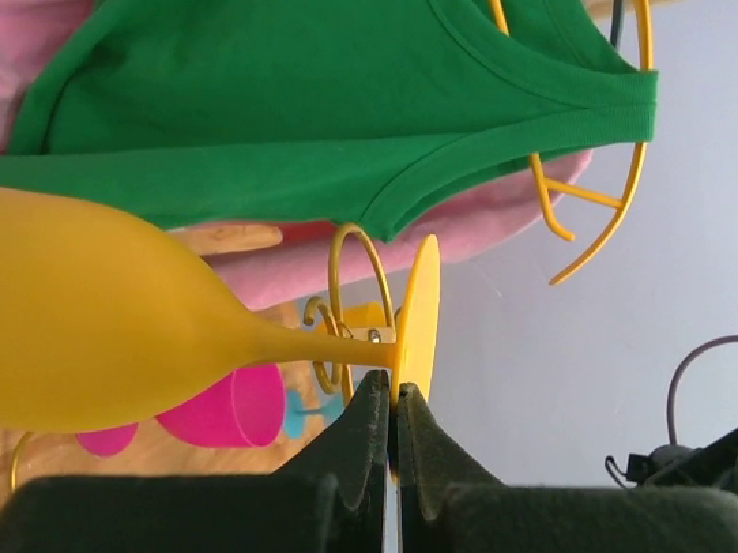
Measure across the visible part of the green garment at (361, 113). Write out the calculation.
True size ≈ 45.1 cm
Opposite edges: (21, 113), (654, 113)
Size in pixels = 654 − 21 = 633 px
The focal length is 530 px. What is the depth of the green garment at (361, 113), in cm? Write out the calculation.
Distance from the camera = focal length × true size / size in pixels = 530 × 45.1 / 633 = 37.8 cm
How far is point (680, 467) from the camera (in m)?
0.379
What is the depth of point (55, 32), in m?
0.420
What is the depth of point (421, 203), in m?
0.377
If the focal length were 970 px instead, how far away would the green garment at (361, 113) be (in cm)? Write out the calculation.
Distance from the camera = focal length × true size / size in pixels = 970 × 45.1 / 633 = 69.1 cm
